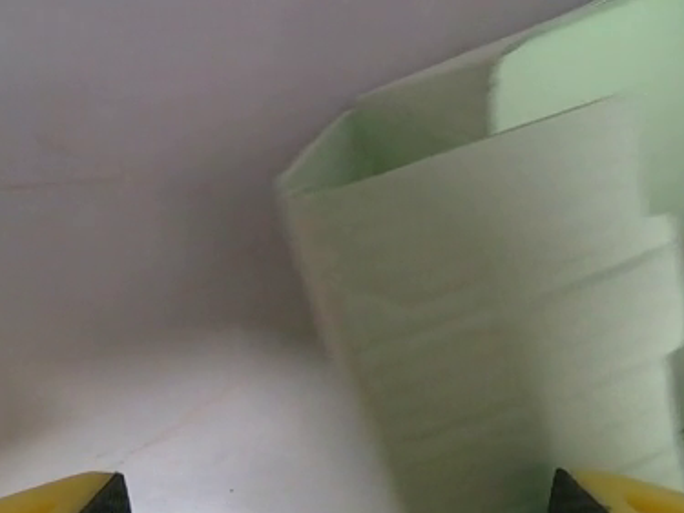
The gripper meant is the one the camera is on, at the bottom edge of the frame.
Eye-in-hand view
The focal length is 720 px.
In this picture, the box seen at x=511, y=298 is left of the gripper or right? right
